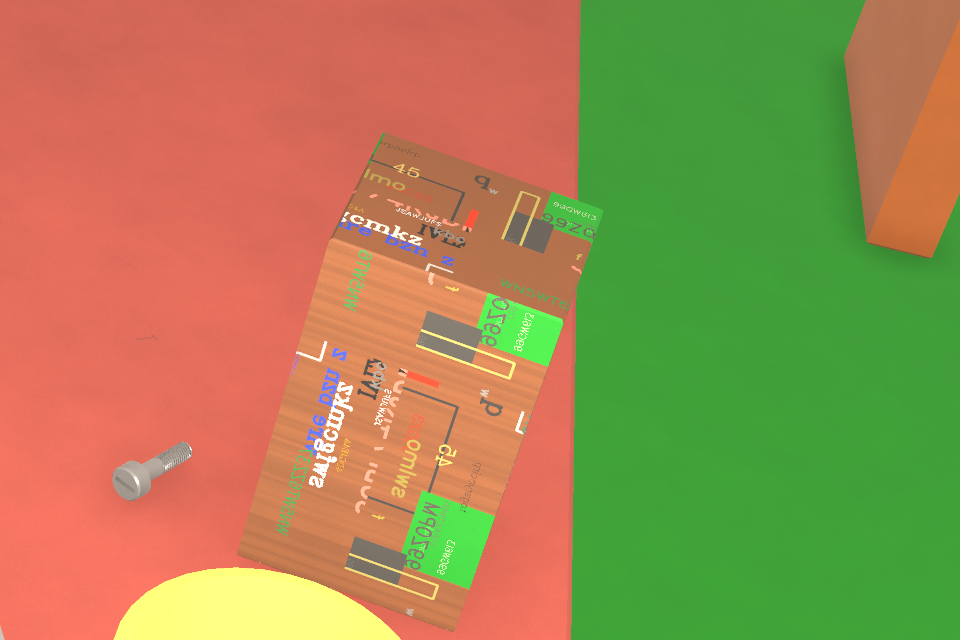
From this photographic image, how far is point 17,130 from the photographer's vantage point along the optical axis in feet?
3.62

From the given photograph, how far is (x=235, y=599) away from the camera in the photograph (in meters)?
0.80

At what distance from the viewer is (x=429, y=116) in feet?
3.89

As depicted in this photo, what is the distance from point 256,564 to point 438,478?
0.230ft

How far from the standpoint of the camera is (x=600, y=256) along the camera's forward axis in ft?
8.88

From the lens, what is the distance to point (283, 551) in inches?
37.26

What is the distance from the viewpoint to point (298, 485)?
93.2cm

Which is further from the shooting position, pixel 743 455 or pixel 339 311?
pixel 743 455

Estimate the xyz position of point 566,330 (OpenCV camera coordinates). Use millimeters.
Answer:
(30, 4, 1096)

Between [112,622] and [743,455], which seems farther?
[743,455]

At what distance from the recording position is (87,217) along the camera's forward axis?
3.521ft

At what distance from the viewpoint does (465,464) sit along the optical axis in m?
0.92

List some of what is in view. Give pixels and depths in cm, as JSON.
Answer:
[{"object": "bolt", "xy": [141, 475], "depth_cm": 95.4}]

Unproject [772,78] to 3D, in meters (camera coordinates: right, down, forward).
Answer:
(0.286, -0.236, 3.044)

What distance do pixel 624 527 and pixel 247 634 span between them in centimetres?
161.3

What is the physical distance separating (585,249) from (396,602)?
125mm

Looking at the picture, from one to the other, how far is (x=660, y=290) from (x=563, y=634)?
1.74 metres

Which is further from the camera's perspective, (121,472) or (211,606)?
(121,472)
